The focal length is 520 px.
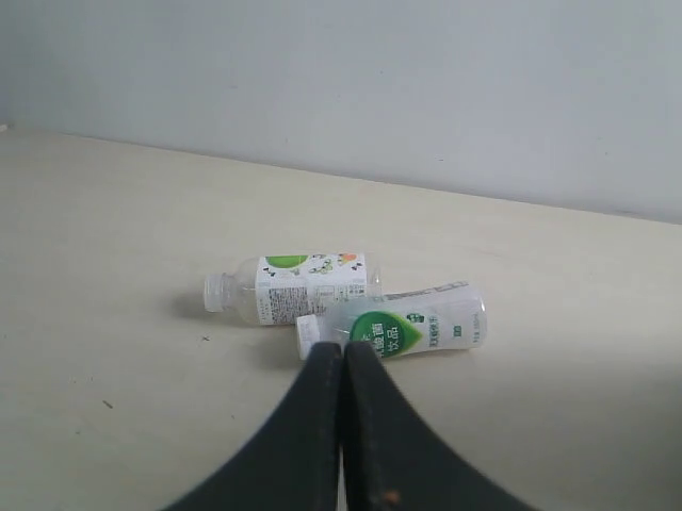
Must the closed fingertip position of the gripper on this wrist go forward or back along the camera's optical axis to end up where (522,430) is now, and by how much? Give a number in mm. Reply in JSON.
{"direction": "forward", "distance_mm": 331}

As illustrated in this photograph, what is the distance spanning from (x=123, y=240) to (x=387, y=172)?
0.396 metres

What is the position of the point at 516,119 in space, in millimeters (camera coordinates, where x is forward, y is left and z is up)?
(702, -235, 154)

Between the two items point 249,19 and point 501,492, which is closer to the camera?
point 501,492

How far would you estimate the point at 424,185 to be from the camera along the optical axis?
81.3 centimetres

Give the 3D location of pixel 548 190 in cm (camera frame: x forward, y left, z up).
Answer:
(74.6, -29.5, 6.4)

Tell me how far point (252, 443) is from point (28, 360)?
550 millimetres

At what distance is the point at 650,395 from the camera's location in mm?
478

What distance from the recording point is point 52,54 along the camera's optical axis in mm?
910

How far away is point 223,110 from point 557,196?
1.740ft

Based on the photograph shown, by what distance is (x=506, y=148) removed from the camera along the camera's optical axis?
73.1 cm

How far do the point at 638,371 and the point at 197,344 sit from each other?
0.430 metres

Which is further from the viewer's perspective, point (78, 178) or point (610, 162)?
point (78, 178)

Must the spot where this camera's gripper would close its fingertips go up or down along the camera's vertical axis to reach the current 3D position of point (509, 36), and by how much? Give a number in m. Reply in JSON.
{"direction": "up", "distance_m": 0.275}

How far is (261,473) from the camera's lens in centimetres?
6.9

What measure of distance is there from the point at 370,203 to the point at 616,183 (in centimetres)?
33.1

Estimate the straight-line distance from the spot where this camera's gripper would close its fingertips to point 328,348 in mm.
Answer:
14

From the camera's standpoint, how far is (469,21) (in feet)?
2.135

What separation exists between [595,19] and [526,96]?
0.113 metres

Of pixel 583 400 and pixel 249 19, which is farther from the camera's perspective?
pixel 249 19

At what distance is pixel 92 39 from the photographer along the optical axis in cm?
86.2

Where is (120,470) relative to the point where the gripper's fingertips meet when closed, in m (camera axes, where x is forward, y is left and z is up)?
(0.307, 0.178, -0.156)

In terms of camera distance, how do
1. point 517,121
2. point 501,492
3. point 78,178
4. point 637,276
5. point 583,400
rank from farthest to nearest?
point 78,178 > point 517,121 > point 637,276 > point 583,400 > point 501,492

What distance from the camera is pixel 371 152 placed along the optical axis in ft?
2.654

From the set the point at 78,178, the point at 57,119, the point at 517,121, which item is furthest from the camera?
the point at 57,119

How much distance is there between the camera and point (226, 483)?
66mm

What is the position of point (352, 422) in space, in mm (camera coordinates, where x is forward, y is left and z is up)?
(93, -2, -33)
